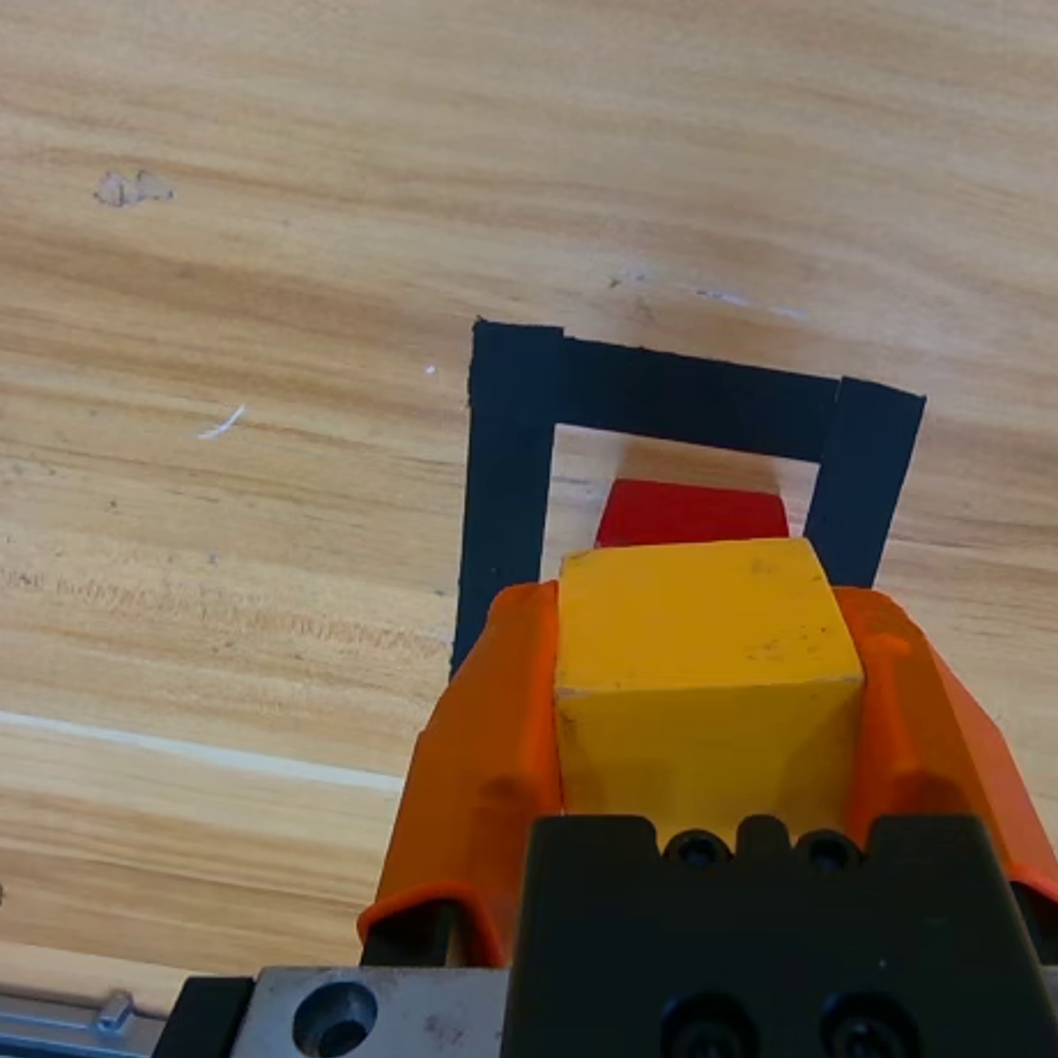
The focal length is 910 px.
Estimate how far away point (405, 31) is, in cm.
17.8
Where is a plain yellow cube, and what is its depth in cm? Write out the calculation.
Pixel: (709, 663)
Edge pixels: (557, 701), (861, 683)
Size in the image = √((861 − 557)² + (701 − 683)²) = 305 px
Physical size ≈ 3.9 cm
Distance from the camera = focal length × physical size / size in the image = 910 × 3.9 / 305 = 11.6 cm
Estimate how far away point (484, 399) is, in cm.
20.8
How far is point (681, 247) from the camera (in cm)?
19.2
